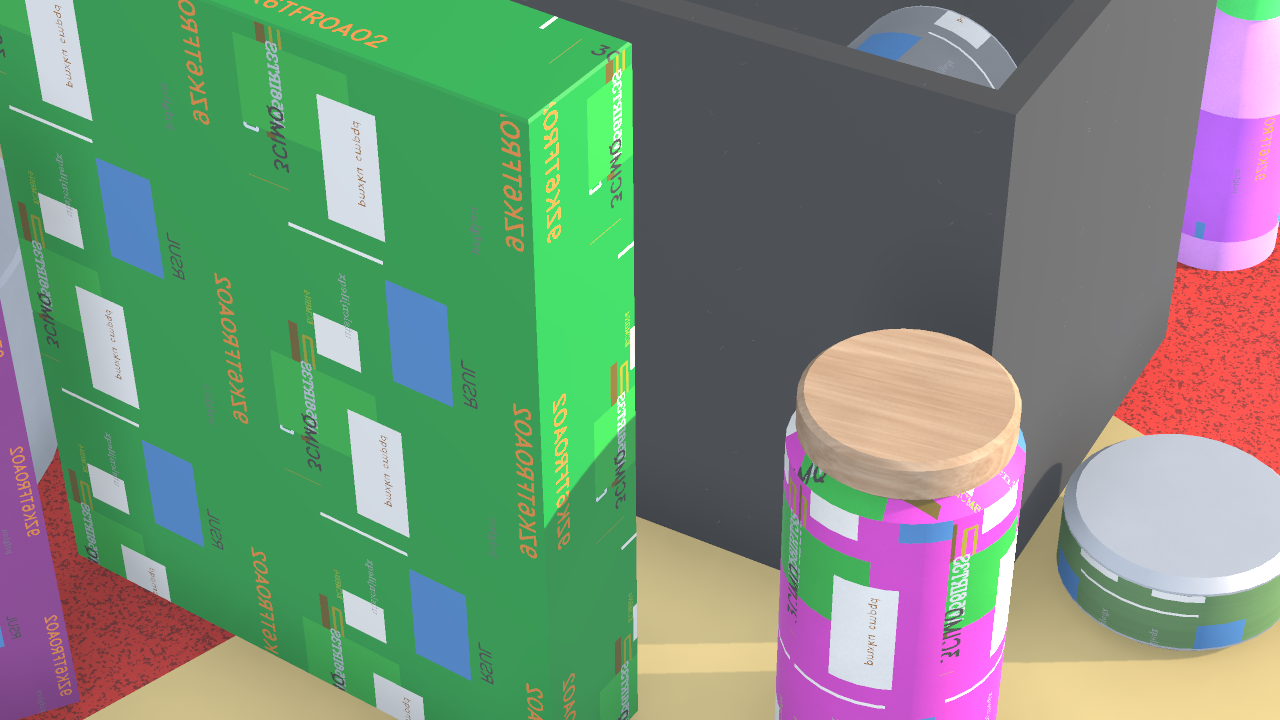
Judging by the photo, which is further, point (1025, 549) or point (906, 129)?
point (1025, 549)

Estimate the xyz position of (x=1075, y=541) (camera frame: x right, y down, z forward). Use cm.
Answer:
(15.3, 6.4, 90.9)

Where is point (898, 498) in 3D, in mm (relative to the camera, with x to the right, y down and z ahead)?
(76, 41, 760)

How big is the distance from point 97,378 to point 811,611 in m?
0.260

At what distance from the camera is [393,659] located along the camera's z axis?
34.06 inches

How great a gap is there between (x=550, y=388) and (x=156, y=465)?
196mm

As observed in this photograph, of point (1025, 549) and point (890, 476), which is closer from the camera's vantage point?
point (890, 476)

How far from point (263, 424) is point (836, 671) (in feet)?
0.658

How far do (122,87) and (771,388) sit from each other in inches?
9.75

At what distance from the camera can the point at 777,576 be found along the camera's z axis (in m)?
0.939

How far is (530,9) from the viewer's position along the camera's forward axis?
734 mm

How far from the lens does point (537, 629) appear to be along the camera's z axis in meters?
0.809

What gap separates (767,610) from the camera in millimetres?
925

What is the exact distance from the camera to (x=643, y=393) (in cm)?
92.6

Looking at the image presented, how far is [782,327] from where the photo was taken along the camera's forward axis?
0.874 m

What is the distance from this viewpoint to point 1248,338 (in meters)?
1.048

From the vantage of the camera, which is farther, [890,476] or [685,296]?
[685,296]
